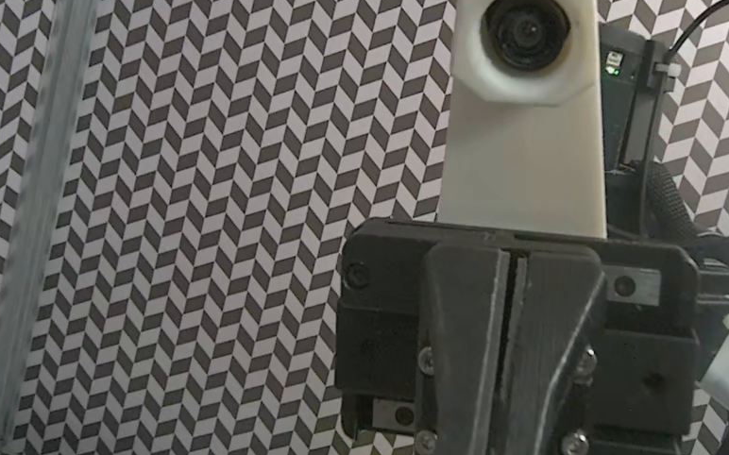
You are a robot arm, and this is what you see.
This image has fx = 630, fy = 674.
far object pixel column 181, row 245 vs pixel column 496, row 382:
Pixel column 181, row 245
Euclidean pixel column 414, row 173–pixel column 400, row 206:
3.8 centimetres
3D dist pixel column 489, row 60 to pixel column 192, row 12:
62.1 centimetres
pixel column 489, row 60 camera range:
16.6 centimetres
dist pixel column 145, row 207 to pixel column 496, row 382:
69.9 centimetres
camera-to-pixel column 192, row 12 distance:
71.6 centimetres
